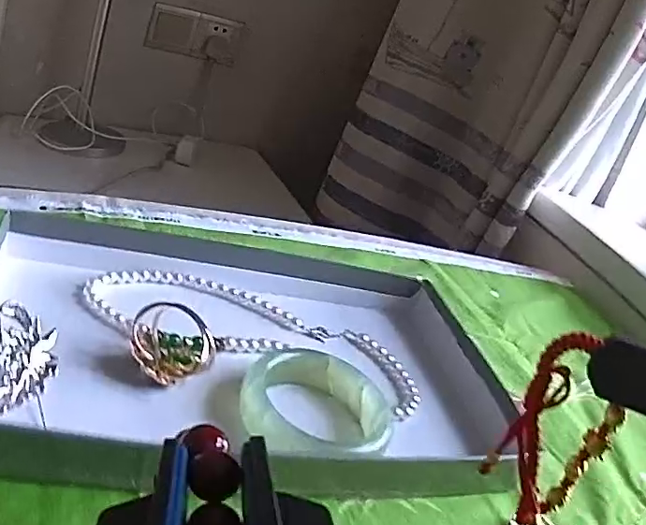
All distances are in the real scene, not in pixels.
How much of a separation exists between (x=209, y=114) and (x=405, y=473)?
95.8 cm

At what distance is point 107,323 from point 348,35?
3.186ft

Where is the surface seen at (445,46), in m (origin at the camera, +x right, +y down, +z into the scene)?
(0.199, -0.335, 0.844)

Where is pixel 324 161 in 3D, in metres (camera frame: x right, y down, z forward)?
(0.007, -0.218, 1.237)

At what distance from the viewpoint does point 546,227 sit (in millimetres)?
744

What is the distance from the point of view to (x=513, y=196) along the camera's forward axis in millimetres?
725

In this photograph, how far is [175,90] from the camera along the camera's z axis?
3.399 ft

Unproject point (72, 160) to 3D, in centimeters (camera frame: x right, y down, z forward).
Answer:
(-37.8, -16.4, 81.9)

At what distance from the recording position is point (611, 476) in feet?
1.114

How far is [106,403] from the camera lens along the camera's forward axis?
0.796ft

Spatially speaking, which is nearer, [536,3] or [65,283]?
[65,283]

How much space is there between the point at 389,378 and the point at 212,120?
2.843 feet

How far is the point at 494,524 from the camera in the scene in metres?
0.270

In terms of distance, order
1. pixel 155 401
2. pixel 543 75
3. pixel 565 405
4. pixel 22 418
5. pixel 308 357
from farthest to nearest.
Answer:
1. pixel 543 75
2. pixel 565 405
3. pixel 308 357
4. pixel 155 401
5. pixel 22 418

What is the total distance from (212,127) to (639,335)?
846mm

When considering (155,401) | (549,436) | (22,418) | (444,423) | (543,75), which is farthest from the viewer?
(543,75)

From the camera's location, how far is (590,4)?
2.106ft

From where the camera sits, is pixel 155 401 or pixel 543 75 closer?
pixel 155 401

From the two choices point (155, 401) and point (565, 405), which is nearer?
point (155, 401)

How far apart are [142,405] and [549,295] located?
1.575 ft

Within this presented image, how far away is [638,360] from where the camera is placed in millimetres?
150

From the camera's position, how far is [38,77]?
0.912m

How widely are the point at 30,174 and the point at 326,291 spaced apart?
21.95 inches
